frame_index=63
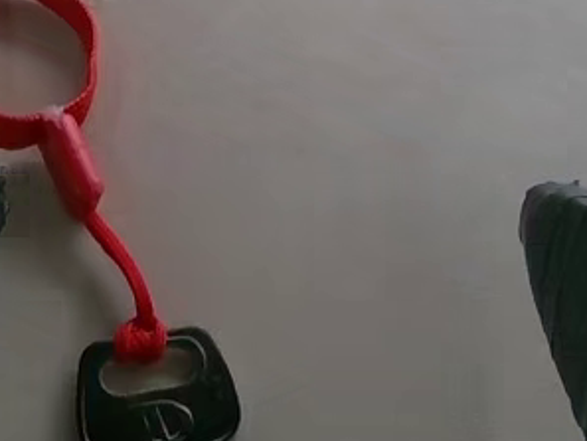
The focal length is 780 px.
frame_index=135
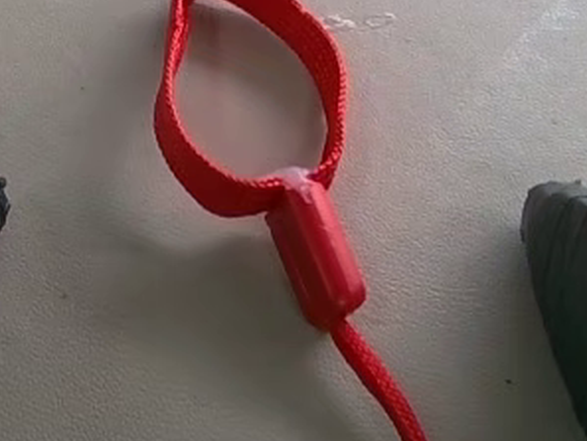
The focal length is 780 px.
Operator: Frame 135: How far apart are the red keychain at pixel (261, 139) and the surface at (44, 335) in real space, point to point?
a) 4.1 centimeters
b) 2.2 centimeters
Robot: a
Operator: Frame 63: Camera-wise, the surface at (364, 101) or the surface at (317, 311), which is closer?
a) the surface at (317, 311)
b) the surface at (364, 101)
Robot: a
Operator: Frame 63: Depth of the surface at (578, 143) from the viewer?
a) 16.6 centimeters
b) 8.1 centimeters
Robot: a
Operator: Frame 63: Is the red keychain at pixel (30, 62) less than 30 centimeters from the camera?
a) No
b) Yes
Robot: b
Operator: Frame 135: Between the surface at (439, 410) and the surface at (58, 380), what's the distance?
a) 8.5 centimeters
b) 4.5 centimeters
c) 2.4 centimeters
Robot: b
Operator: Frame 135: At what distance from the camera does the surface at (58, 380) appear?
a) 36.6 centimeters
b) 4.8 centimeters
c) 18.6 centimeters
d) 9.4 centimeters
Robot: d
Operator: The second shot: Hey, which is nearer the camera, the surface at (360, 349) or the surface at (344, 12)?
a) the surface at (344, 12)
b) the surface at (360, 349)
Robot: b
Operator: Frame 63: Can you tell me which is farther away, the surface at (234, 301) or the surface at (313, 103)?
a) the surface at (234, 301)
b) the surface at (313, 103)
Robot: b
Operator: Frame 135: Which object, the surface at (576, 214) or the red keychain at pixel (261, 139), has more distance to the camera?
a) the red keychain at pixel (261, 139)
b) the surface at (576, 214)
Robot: a
